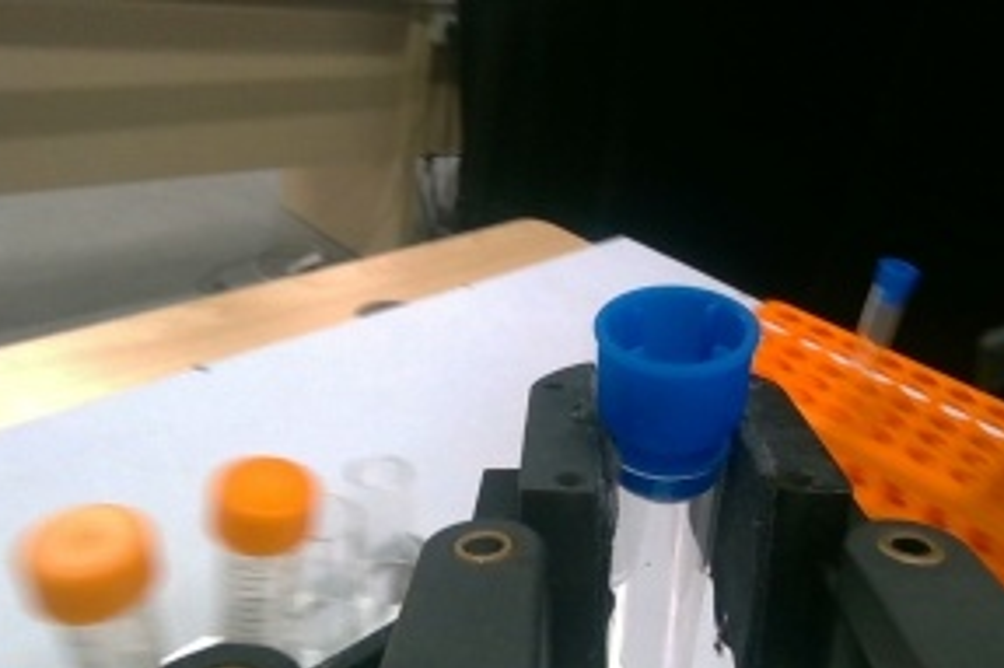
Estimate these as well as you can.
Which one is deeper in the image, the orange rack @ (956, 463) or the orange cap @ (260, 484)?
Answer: The orange rack is further.
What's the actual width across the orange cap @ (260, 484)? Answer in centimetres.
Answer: Maybe 1.9cm.
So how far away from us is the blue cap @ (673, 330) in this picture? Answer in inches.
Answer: About 3.8in.
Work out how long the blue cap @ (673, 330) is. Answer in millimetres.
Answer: Estimated 26mm.
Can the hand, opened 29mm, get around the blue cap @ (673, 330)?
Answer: Yes
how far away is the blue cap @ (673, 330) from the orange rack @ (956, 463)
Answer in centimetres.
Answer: I get 33.0cm.
